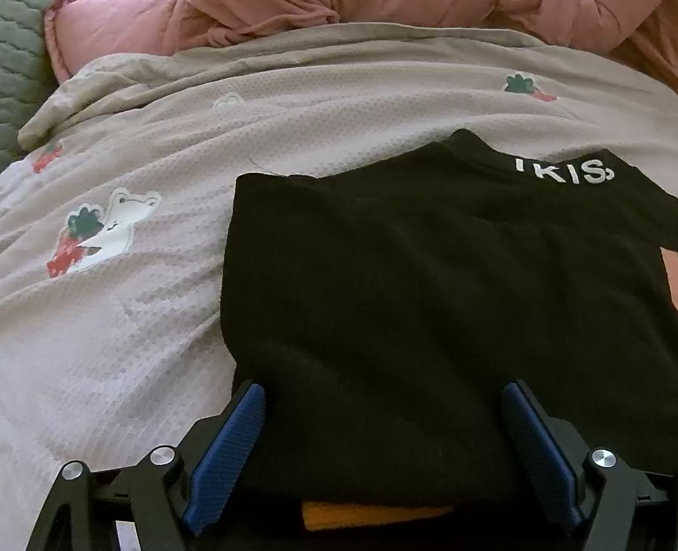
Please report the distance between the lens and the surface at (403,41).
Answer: Approximately 35.2cm
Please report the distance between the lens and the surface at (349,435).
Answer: Approximately 9.5cm
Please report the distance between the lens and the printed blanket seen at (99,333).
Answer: Approximately 15.5cm
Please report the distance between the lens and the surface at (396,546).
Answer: Approximately 8.1cm
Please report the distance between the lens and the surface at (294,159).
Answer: Approximately 23.1cm
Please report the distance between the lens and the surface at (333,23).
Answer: Approximately 34.9cm
